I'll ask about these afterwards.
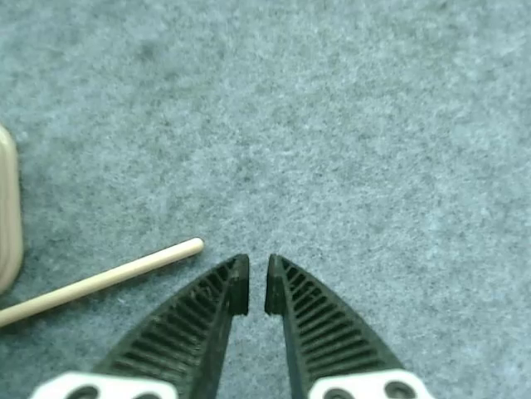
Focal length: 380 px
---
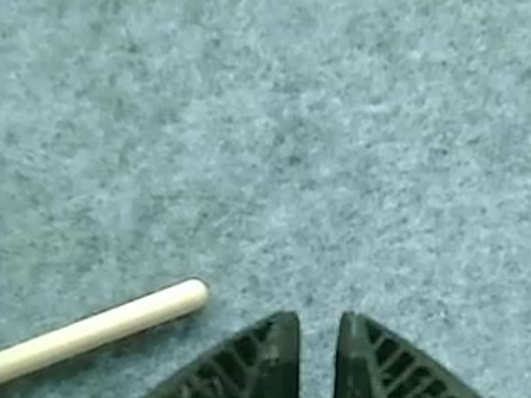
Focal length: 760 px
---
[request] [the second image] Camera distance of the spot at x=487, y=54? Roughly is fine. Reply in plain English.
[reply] The distance from the camera to the spot at x=487, y=54 is 22 centimetres.
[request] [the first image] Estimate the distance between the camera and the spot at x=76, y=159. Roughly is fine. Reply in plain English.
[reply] From where the picture was taken, the spot at x=76, y=159 is about 22 centimetres away.
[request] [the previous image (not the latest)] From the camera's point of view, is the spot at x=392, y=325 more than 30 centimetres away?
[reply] Nope
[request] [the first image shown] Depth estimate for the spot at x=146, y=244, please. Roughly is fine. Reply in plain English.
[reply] The estimated depth of the spot at x=146, y=244 from the camera is 22 centimetres.
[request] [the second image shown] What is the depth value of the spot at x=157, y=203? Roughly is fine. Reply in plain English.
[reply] The camera is separated from the spot at x=157, y=203 by 22 centimetres.
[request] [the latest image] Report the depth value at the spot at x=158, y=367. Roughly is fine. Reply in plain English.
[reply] The spot at x=158, y=367 has a depth from the camera of 22 centimetres.
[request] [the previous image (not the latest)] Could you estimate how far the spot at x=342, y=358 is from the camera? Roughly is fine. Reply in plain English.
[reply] The spot at x=342, y=358 appears at a camera distance of 8 centimetres.
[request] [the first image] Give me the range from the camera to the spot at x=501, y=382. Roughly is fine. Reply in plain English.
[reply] In camera coordinates, the spot at x=501, y=382 has a depth of 21 centimetres.
